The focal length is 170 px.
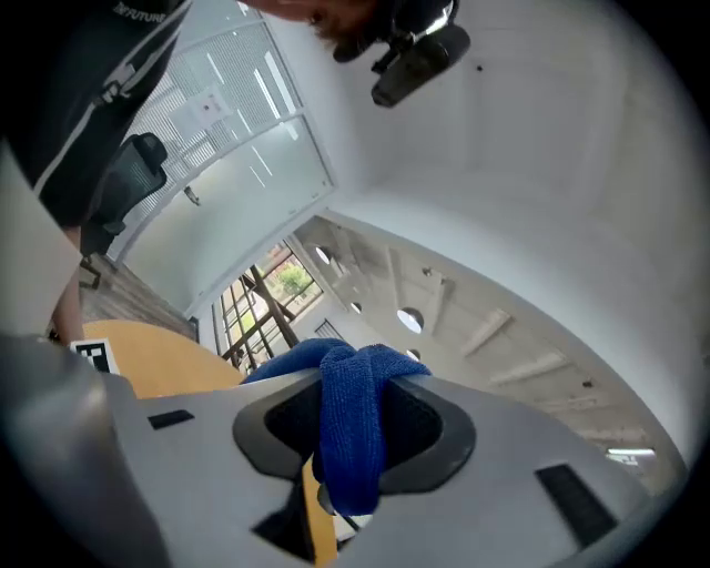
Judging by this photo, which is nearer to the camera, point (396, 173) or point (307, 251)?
point (396, 173)

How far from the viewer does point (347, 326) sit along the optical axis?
6.994 meters

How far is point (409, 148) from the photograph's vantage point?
1.965 meters

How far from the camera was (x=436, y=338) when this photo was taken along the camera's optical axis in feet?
18.867

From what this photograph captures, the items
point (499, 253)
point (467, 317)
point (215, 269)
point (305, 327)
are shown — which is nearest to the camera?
point (499, 253)

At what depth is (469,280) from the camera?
1074 millimetres

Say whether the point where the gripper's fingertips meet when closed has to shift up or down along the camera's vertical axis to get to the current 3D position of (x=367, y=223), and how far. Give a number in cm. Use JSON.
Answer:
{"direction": "up", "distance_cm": 66.5}

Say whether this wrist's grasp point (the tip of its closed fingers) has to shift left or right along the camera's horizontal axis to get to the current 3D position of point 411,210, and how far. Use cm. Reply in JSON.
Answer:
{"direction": "right", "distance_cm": 55.1}

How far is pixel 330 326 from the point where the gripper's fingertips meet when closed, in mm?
7439

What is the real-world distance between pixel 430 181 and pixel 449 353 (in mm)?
5695

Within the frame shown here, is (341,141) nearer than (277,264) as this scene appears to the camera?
Yes

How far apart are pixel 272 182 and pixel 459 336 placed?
225.42 inches

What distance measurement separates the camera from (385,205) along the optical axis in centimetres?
174.0

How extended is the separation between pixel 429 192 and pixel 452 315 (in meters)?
3.672

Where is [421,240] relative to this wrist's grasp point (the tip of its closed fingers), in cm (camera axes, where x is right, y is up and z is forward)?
(52.6, 41.7, 118.6)

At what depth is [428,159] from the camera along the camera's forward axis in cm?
189.3

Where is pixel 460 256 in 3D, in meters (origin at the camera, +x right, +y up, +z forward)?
(0.751, 0.203, 1.095)

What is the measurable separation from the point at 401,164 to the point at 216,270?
2.920 m

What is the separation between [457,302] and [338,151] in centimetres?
394.5

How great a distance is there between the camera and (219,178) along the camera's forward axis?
1150 millimetres

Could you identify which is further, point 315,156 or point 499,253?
point 315,156

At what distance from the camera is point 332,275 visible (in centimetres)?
613.3

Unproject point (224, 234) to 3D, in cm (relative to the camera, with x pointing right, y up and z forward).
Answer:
(-138.6, 52.5, 144.6)

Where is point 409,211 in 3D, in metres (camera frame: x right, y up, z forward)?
(0.529, 0.739, 1.564)

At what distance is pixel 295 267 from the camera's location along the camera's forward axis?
654.3cm

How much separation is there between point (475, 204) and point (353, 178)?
149.8 cm

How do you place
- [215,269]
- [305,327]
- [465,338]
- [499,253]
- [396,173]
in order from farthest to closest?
1. [305,327]
2. [465,338]
3. [396,173]
4. [215,269]
5. [499,253]
